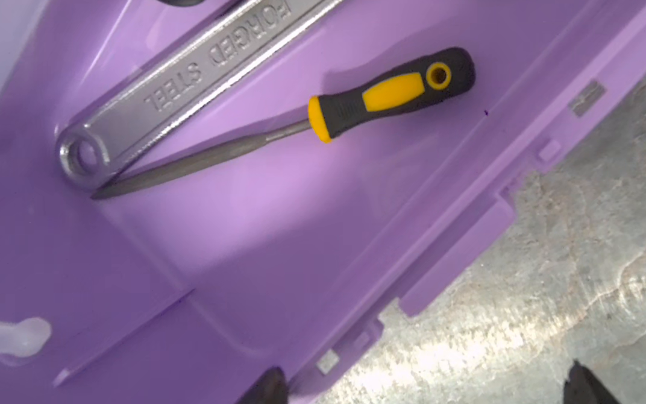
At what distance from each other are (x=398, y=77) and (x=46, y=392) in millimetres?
140

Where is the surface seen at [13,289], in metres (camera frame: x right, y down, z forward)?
(-0.098, 0.025, 0.166)

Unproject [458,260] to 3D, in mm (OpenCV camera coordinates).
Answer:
(33, 13, 96)

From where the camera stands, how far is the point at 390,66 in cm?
14.6

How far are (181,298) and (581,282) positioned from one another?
6.47 inches

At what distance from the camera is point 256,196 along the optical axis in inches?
7.09

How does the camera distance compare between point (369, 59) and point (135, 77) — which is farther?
point (135, 77)

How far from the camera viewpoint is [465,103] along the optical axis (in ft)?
0.456

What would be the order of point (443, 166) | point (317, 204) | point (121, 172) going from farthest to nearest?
1. point (121, 172)
2. point (317, 204)
3. point (443, 166)

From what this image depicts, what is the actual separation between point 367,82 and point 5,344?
13.2 cm

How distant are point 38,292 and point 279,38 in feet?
0.380

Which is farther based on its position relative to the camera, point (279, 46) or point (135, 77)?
point (135, 77)

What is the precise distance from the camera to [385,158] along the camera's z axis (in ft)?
0.513

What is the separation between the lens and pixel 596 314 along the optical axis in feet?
0.457

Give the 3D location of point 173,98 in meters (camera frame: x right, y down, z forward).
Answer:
(-0.056, -0.039, 0.174)

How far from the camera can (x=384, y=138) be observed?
6.07 inches

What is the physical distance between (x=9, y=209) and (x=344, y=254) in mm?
123

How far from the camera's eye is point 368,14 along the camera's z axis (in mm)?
144

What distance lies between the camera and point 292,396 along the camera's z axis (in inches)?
4.37

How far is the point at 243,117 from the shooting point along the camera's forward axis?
17.3 cm

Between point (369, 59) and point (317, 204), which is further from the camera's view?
point (317, 204)

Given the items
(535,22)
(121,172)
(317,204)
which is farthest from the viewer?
(121,172)

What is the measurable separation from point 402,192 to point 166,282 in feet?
0.361
